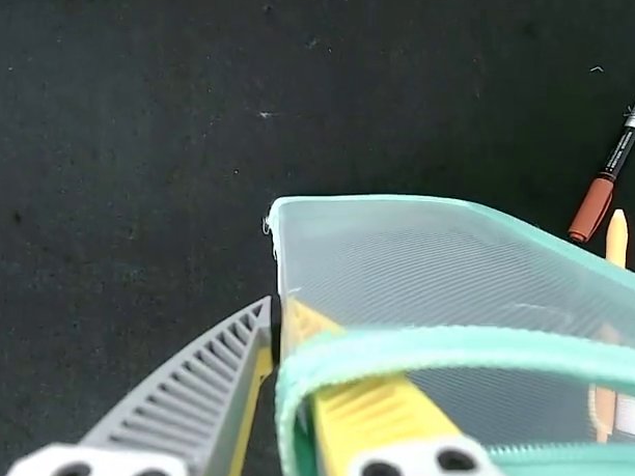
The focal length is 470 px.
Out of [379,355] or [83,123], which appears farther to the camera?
[83,123]

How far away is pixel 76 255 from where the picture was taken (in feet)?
0.942

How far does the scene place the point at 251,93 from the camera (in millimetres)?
302

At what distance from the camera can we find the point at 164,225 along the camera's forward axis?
290 mm

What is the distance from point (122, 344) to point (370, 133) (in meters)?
0.201

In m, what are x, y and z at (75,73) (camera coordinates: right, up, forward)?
(-0.156, 0.106, 0.300)

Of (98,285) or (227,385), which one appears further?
(98,285)

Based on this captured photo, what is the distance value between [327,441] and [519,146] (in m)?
0.270

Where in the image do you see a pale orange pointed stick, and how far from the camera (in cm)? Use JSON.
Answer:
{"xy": [615, 236], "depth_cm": 29.7}

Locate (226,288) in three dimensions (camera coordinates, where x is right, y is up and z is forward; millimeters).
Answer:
(-56, -31, 287)

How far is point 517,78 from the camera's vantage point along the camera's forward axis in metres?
0.308

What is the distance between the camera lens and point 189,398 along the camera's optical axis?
0.091 metres

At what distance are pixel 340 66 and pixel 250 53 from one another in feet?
0.195

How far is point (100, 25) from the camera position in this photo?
0.305 meters

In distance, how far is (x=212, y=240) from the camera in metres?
0.290

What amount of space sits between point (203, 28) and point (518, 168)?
0.221 metres

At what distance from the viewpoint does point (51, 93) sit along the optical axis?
0.298 metres
